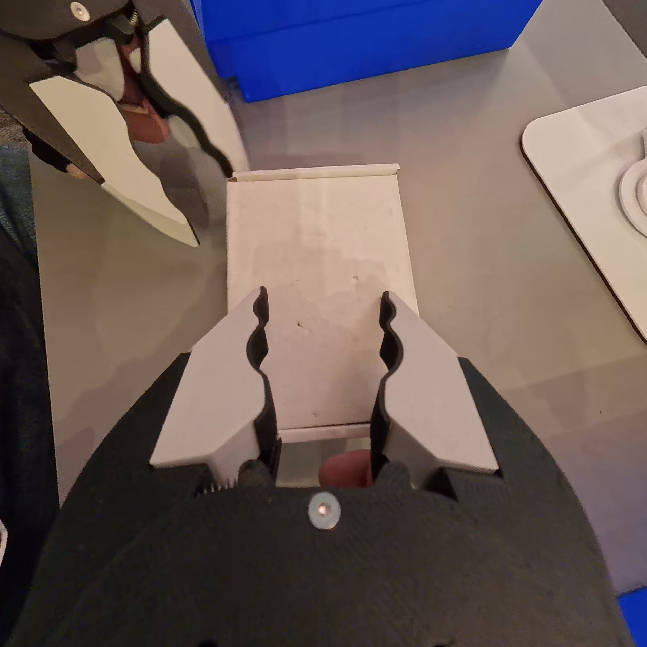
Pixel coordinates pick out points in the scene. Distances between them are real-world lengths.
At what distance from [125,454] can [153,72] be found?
18.4cm

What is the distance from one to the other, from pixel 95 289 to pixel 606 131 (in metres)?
0.447

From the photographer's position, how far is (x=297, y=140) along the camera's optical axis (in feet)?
0.785

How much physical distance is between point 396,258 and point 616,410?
192 mm

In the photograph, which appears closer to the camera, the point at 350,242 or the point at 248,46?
the point at 350,242

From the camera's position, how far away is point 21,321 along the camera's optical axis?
0.197 meters

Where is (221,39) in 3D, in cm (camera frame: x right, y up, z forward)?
(-7.2, 20.2, 19.4)

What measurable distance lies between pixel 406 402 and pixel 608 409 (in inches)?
8.42

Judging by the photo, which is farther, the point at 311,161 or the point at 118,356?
the point at 311,161

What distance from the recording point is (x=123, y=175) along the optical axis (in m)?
0.145

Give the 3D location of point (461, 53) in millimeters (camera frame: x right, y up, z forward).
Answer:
(130, 255, 257)

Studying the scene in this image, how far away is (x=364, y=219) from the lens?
6.43 inches

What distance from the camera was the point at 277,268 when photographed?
0.155 m

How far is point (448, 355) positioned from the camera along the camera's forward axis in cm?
9.2

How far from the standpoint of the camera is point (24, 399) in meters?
0.184

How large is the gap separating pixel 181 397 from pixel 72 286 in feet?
0.663

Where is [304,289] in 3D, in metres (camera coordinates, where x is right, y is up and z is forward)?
(-0.011, 0.019, 0.153)

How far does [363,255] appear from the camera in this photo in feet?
0.518

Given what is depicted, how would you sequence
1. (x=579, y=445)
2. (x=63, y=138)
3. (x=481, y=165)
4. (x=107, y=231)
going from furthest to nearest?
(x=481, y=165)
(x=107, y=231)
(x=579, y=445)
(x=63, y=138)

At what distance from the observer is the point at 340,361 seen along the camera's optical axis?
14.4 cm

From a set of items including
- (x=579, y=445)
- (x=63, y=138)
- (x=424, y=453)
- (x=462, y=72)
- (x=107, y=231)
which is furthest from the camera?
(x=462, y=72)

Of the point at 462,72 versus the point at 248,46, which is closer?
the point at 248,46

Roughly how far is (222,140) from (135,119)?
0.207 ft
